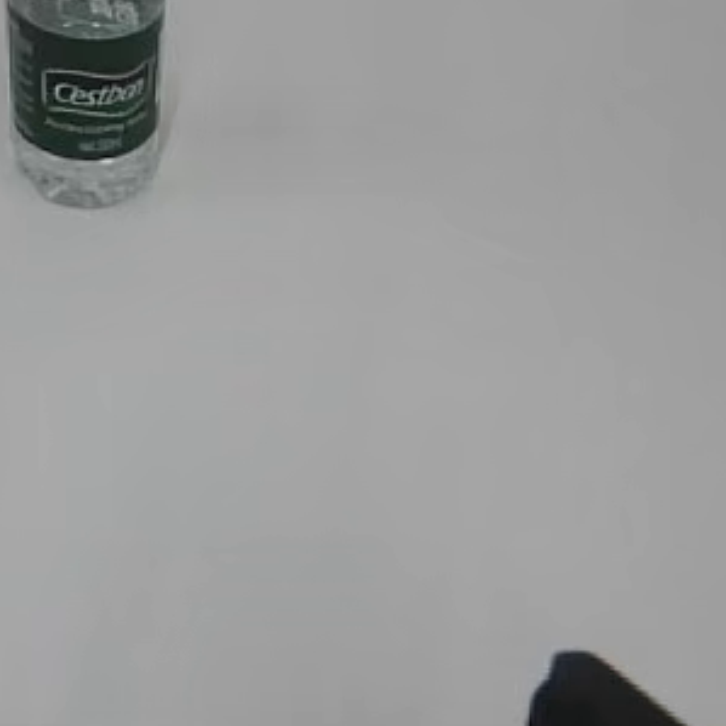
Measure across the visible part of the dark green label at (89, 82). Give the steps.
True span: about 5.5 cm
Edge pixels: (12, 80), (158, 85)
Span in the image = sqrt((158 - 12)^2 + (85 - 80)^2) = 146 px
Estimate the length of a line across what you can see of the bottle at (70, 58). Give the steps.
True span: about 5.5 cm
Edge pixels: (10, 58), (159, 58)
Span in the image = 159 - 10 = 149 px
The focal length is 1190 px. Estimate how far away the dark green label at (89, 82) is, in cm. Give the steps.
Depth = focal length * true span / span in the image = 1190 * 5.5 / 146 = 44.8 cm
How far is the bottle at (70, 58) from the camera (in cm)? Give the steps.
Depth = focal length * true span / span in the image = 1190 * 5.5 / 149 = 43.9 cm
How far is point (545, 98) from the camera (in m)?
0.562
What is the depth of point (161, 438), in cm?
42.3
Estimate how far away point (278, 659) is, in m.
0.375
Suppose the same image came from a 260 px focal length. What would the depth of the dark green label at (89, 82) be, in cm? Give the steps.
Depth = focal length * true span / span in the image = 260 * 5.5 / 146 = 9.8 cm
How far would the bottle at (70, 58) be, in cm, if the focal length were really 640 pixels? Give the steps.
Depth = focal length * true span / span in the image = 640 * 5.5 / 149 = 23.6 cm
